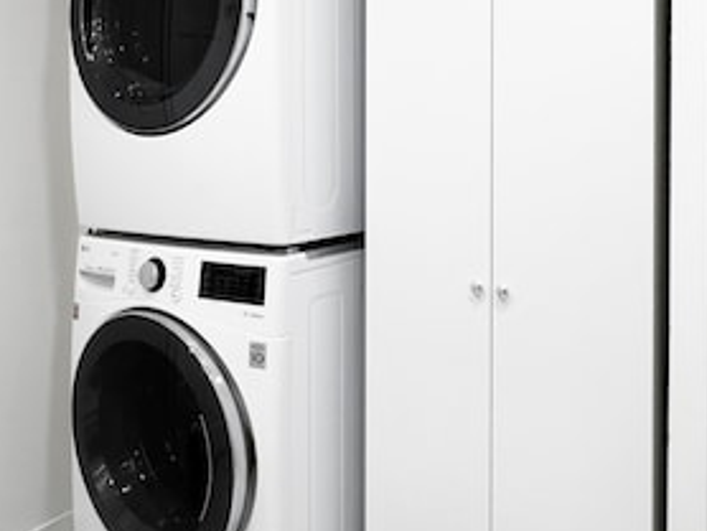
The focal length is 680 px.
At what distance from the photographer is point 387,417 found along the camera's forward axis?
1500mm

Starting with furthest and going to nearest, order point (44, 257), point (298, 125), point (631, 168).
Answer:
point (44, 257)
point (298, 125)
point (631, 168)

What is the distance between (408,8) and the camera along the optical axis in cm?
136

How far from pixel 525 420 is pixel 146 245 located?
898 mm

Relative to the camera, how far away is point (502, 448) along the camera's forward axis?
136 cm

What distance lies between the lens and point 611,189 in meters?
1.19

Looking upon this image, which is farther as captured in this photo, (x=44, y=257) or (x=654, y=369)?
(x=44, y=257)

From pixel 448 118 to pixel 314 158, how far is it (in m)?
0.30

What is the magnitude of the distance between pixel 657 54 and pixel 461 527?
3.18 feet

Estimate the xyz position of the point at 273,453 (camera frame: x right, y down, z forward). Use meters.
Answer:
(-0.16, 0.37, 1.40)

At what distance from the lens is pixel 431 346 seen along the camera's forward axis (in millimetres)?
1427

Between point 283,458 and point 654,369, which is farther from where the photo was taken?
point 283,458

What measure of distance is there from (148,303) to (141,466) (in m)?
0.43

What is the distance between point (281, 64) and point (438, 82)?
1.04 feet

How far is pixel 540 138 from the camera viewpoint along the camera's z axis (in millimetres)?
1249

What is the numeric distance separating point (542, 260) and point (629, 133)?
0.88 ft

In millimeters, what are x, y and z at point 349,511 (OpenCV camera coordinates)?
(-13, 563, 1647)

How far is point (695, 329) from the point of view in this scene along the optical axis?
117 centimetres

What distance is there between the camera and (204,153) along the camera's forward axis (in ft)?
4.63

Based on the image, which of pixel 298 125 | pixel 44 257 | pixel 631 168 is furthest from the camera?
pixel 44 257

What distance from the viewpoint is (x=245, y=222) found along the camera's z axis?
4.58 feet

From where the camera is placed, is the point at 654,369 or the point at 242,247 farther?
the point at 242,247

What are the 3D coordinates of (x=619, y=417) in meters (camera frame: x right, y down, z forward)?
(0.46, 0.26, 1.24)
